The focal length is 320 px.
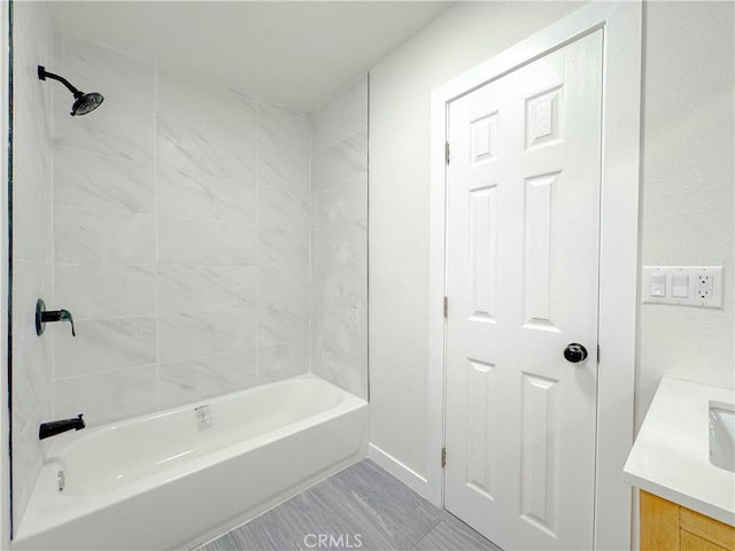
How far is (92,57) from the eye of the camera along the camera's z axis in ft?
5.79

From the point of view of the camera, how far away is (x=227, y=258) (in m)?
2.21

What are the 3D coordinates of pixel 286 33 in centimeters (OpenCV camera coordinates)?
(-44, -130, 173)

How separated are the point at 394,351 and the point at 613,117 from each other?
4.70 feet

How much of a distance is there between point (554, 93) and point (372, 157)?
105 centimetres

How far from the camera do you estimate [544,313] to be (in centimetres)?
125

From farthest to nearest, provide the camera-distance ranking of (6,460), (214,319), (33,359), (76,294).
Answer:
1. (214,319)
2. (76,294)
3. (33,359)
4. (6,460)

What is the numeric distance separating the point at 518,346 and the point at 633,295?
1.42ft

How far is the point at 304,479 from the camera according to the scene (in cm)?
178

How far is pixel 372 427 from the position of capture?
2.07 metres

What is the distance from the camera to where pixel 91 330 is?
177 cm

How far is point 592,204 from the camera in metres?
1.12

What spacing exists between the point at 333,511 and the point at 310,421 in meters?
0.44

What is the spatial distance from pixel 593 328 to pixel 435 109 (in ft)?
3.98

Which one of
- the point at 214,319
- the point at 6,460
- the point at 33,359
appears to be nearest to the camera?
the point at 6,460

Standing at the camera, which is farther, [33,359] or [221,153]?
[221,153]

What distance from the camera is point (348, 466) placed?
2.00 meters

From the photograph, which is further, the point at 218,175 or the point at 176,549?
the point at 218,175

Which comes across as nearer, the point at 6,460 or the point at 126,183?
the point at 6,460

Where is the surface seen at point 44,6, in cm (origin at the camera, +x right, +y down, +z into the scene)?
(-151, -125, 150)

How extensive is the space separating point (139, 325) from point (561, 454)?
7.29 feet

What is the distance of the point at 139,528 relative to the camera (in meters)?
1.27

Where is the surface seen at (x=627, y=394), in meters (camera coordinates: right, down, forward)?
(0.85, 0.39, 1.06)
